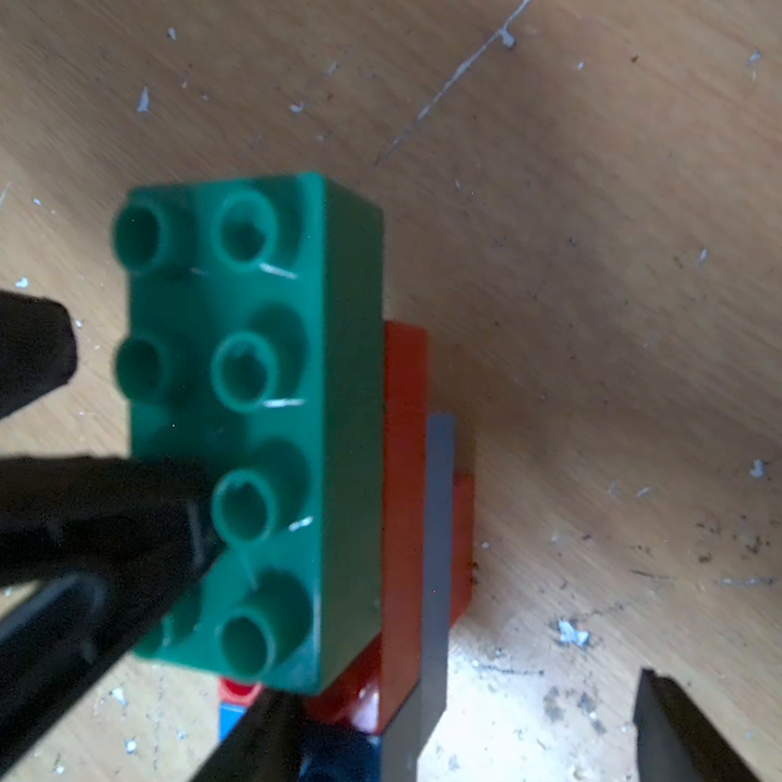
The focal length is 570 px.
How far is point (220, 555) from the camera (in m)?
0.078
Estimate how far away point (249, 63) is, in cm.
16.2
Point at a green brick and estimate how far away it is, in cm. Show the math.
Position in the image: (249, 357)
Edge pixels: (248, 180), (248, 680)
Size in the image = 680 − 180 = 500 px
True size ≈ 6.1 cm
Depth = focal length × true size ÷ size in the image = 570 × 6.1 ÷ 500 = 7.0 cm
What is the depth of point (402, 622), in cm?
9.8
